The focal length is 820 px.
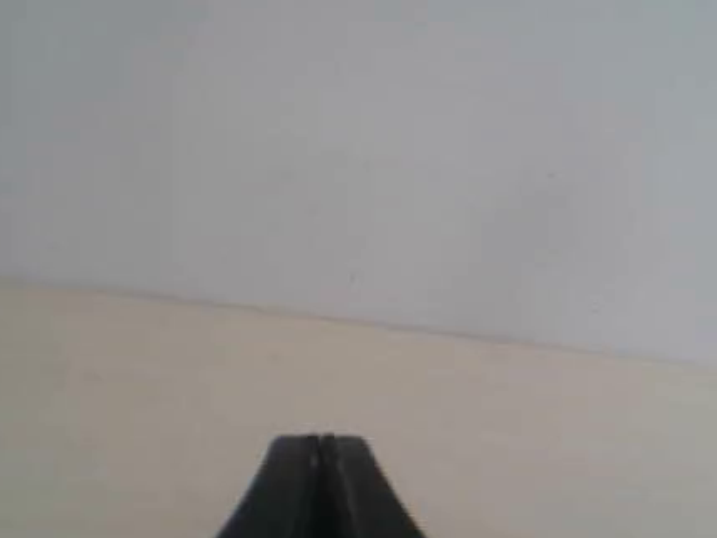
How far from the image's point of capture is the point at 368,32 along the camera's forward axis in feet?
2.04

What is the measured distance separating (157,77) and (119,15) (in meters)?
0.05

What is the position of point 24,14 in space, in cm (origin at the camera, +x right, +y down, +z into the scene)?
(-23.2, -17.7, 56.6)

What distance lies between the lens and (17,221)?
634 mm

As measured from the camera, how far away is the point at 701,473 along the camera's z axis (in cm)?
63.0

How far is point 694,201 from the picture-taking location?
2.489ft

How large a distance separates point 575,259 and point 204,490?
1.414ft

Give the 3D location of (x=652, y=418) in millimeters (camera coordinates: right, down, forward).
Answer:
(242, 124, 696)

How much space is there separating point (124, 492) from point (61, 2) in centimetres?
33.9

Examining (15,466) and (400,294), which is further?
(400,294)

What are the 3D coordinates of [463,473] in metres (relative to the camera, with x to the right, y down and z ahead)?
(0.070, 0.136, 0.550)

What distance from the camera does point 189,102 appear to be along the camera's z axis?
0.62 metres

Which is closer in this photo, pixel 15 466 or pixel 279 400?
pixel 15 466

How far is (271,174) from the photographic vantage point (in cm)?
65.9

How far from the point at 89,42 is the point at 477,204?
0.34m

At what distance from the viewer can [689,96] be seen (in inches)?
27.94

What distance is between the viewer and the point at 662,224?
763mm

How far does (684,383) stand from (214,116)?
49.3 cm

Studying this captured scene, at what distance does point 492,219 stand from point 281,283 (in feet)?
0.63

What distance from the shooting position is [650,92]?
70.0 centimetres

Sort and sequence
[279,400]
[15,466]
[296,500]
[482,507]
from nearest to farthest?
1. [296,500]
2. [15,466]
3. [482,507]
4. [279,400]

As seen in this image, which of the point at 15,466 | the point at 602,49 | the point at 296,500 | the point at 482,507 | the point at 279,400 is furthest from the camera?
the point at 602,49

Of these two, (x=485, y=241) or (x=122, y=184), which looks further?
(x=485, y=241)
